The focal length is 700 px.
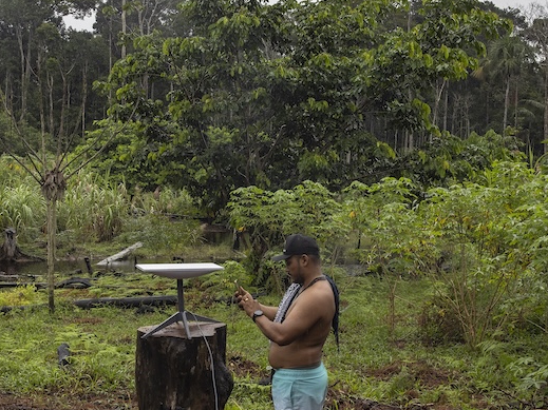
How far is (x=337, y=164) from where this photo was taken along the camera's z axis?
11.6m

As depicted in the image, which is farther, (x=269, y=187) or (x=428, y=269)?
(x=269, y=187)

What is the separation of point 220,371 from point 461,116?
1654 inches

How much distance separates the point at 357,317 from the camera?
8.96 m

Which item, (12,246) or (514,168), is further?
(12,246)

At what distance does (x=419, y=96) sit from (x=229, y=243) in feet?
22.5

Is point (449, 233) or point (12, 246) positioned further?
point (12, 246)

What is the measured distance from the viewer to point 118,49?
1556 inches

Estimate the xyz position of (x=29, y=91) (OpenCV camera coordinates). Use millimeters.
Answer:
(-13846, -6457, 38747)

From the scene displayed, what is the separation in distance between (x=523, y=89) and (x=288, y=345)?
41664 millimetres

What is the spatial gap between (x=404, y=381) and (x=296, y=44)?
6720 mm

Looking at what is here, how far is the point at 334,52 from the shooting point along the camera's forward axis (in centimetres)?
1158

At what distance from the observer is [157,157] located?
11.4m

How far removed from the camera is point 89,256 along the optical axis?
1628 centimetres

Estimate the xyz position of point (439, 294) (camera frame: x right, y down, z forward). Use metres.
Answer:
(1.83, 1.01, 7.91)

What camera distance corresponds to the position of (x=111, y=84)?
38.3ft

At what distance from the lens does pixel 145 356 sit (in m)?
3.39

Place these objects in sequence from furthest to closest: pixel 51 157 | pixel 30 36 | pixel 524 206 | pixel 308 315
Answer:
pixel 30 36
pixel 51 157
pixel 524 206
pixel 308 315

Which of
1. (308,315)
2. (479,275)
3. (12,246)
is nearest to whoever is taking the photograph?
(308,315)

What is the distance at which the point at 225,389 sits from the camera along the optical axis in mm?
3495

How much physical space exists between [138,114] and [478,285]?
6.27m

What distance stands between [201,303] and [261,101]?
3285 mm

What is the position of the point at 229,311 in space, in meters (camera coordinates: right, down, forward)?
(-0.63, 1.50, 9.70)
